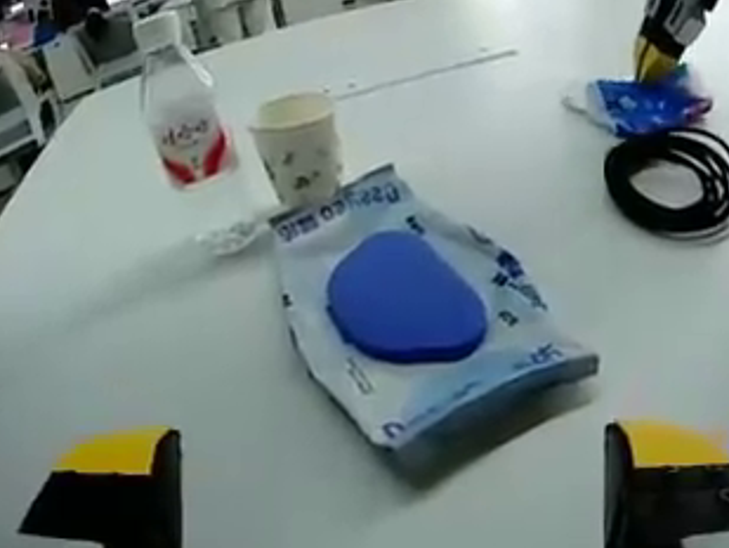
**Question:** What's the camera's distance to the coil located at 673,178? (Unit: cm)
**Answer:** About 33 cm

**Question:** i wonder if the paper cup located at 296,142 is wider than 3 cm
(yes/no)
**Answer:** Yes

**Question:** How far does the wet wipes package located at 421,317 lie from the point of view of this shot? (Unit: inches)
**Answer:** About 10 in

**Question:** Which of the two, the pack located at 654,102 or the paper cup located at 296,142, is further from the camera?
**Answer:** The pack

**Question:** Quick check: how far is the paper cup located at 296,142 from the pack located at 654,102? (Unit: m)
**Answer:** About 0.32 m

